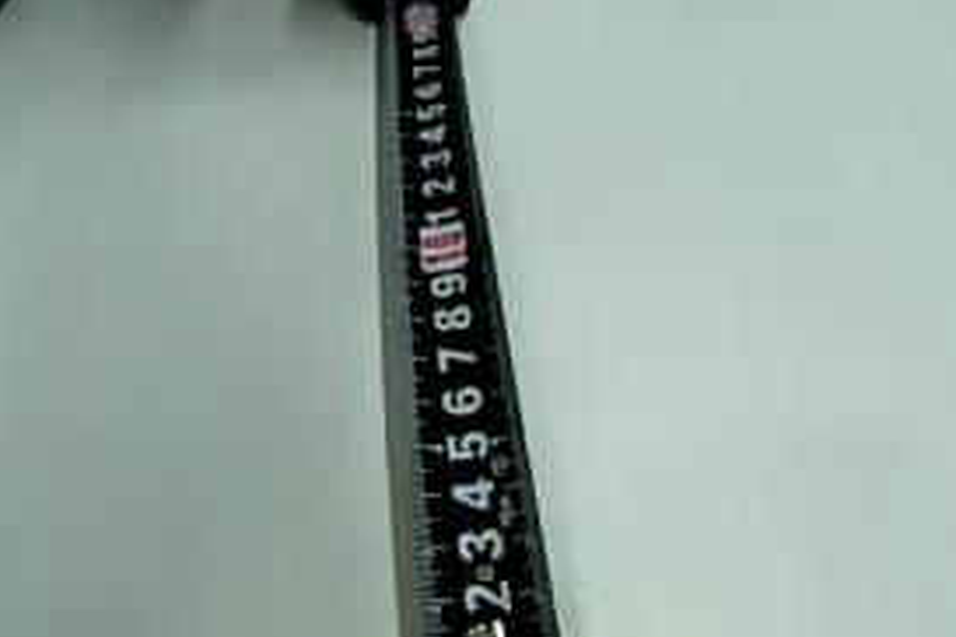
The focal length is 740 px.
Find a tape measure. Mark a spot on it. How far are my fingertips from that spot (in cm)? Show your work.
Where the fingertips would meet: pixel (527, 631), depth ≈ 12.5 cm
Tape measure: pixel (453, 411), depth ≈ 14.8 cm
Forward = object depth - fingertip depth = 14.8 - 12.5 = 2.3 cm
Right of the fingertips ≈ -1.5 cm
Down from the fingertips ≈ -3.8 cm
Straight-line distance = sqrt(forward^2 + right^2 + down^2) = sqrt(2.3^2 + (-1.5)^2 + (-3.8)^2) = 4.7 cm
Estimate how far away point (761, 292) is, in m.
0.178
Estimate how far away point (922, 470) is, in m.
0.151
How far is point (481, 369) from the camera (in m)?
0.153
